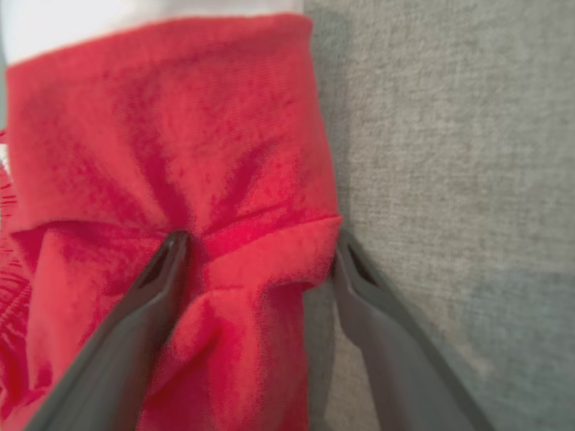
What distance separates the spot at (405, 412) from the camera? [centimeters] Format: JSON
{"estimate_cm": 6.5}
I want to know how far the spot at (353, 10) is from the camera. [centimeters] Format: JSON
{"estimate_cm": 12.0}
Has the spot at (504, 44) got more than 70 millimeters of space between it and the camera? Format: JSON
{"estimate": true}
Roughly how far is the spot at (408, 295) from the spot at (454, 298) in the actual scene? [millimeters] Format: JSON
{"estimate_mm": 11}
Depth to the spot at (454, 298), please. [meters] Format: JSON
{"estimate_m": 0.092}
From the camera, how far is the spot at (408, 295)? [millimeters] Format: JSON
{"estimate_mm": 97}
